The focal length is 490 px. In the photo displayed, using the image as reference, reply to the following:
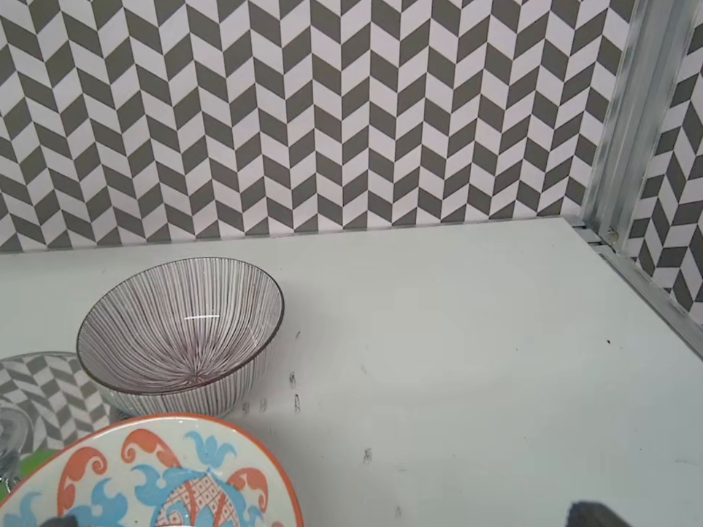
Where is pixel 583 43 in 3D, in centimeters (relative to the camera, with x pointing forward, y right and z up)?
(46.3, 19.5, 17.9)

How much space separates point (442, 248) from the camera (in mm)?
476

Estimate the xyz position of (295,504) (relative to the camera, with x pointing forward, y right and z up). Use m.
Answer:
(0.195, -0.024, -0.088)

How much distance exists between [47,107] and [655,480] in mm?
500

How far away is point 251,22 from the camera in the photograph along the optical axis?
15.65 inches

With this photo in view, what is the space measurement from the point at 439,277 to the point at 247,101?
0.726ft

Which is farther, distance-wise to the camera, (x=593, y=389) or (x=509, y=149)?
(x=509, y=149)

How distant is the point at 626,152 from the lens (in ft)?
1.651

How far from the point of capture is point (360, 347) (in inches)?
14.07

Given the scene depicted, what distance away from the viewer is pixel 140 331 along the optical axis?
0.317 metres

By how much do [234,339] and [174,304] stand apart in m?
0.054

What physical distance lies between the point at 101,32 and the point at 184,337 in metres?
0.252

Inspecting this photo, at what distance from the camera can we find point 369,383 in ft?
1.082

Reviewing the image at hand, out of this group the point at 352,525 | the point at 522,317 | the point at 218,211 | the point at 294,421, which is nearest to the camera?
the point at 352,525

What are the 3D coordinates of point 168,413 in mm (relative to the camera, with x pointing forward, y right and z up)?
(222, -86, -66)

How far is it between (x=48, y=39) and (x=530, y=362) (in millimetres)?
442

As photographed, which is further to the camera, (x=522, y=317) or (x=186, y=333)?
(x=522, y=317)

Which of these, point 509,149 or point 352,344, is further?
point 509,149

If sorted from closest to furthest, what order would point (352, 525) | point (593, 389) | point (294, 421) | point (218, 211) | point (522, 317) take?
point (352, 525) < point (294, 421) < point (593, 389) < point (522, 317) < point (218, 211)

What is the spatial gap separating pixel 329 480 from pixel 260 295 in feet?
0.374

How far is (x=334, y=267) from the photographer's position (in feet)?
1.450

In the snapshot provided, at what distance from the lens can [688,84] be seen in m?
0.451

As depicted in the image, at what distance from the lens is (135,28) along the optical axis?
381 mm
